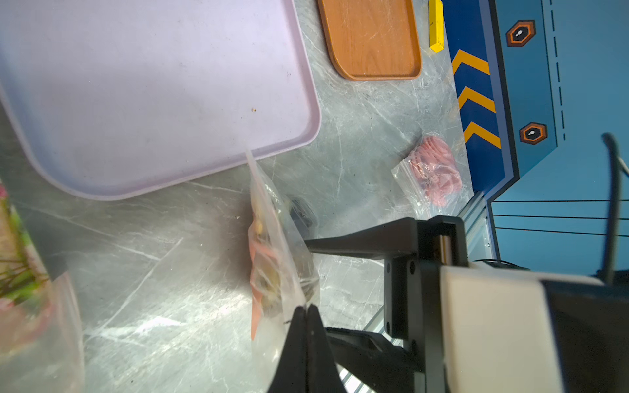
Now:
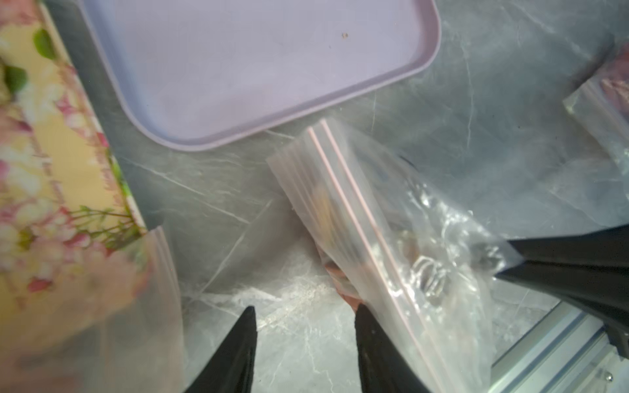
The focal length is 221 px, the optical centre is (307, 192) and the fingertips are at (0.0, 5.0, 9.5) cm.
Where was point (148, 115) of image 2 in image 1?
[55, 162]
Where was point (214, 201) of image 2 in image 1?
[124, 242]
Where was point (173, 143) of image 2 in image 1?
[82, 193]
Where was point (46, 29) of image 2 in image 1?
out of view
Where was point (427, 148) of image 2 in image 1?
[310, 196]
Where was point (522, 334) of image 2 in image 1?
[366, 323]
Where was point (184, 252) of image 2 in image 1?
[86, 291]
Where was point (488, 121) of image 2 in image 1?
[351, 178]
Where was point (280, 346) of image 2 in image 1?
[182, 365]
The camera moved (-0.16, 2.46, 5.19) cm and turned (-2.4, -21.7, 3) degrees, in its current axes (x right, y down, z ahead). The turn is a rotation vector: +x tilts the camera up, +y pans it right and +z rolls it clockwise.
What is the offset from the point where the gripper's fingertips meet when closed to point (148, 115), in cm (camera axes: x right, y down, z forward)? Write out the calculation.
Same point in image 1: (55, 162)
Lens distortion: small
With the camera's turn undone = (55, 162) rotated by (2.4, 21.7, -3) degrees = (193, 170)
Disparity in y = 170 - 115 = 55 px
Pixels from centre = 170 - 192 = -22 px
Depth = (focal length * move down - pixels from centre * move ahead) / disparity = (221 * 2.46 - (-22) * 5.19) / 55 = (543.66 - (-114.18)) / 55 = 657.84 / 55 = 12.0 cm
Right of the camera ~ -8.7 cm
Down from the camera ~ -4.0 cm
From the fingertips = (right, down, depth) - fingertips = (-8.7, -4.0, 12.0) - (0.0, 5.0, 9.5) = (-8.7, -9.0, 2.5) cm
Would the fingertips close on that exact spot? no
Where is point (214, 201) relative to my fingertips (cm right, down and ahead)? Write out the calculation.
Same point in image 1: (124, 242)
Lens distortion: small, but non-square pixels can throw off triangulation
Estimated depth ~ 13.7 cm
Right of the camera = (x - centre x) * depth / focal length = (214 - 307) * 13.7 / 221 = -5.8 cm
Down from the camera = (y - centre y) * depth / focal length = (201 - 192) * 13.7 / 221 = 0.6 cm
From the fingertips = (right, down, depth) - fingertips = (-5.8, 0.6, 13.7) - (0.0, 5.0, 9.5) = (-5.8, -4.4, 4.2) cm
Would the fingertips close on that exact spot? no
